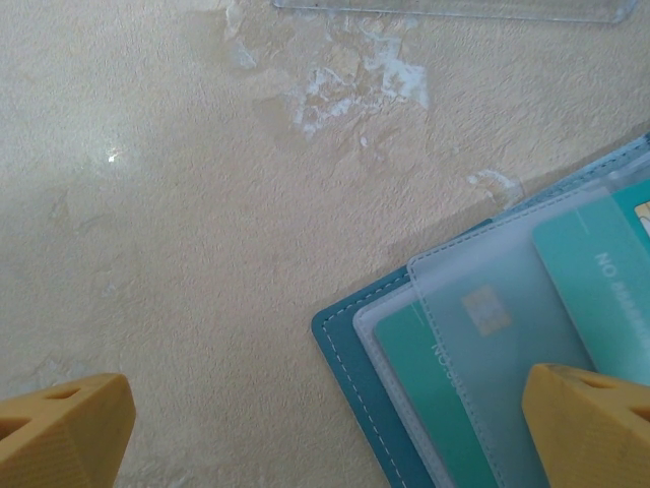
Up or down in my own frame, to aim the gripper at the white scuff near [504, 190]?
Up.

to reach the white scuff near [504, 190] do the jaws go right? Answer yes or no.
yes

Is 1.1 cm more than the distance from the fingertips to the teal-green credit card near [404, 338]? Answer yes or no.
no

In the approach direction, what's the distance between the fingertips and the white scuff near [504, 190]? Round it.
Roughly 0.04 m.

